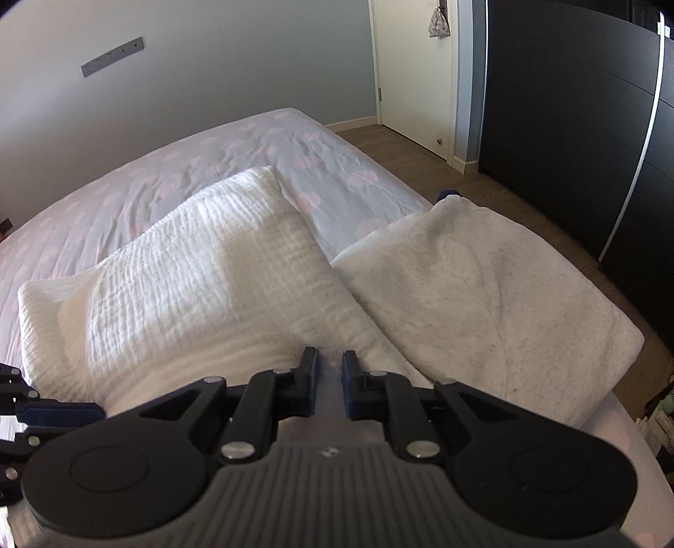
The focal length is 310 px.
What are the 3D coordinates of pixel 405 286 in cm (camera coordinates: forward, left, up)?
(26.9, -6.4, -0.2)

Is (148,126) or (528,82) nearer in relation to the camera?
(528,82)

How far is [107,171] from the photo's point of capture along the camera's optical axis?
1.531m

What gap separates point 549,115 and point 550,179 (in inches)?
11.44

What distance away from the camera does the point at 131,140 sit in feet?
4.880

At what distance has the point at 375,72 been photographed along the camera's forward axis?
5.645 ft

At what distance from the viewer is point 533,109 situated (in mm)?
964

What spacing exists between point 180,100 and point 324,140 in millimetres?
1266

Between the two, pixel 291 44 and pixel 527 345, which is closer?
pixel 527 345

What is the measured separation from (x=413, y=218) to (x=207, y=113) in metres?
1.750

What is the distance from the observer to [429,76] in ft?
4.462

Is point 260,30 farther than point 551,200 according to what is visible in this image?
Yes

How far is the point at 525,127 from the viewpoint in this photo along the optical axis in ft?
3.476

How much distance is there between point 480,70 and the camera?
3.608ft

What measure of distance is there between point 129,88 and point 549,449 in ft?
6.875

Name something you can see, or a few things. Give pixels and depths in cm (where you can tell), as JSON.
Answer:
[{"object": "garment", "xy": [202, 270]}, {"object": "white fleecy folded blanket", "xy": [485, 287], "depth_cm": 25.0}]

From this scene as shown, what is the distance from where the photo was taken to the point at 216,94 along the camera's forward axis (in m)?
1.524

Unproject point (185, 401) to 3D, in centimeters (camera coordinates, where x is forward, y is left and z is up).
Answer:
(8.0, 4.2, -3.4)
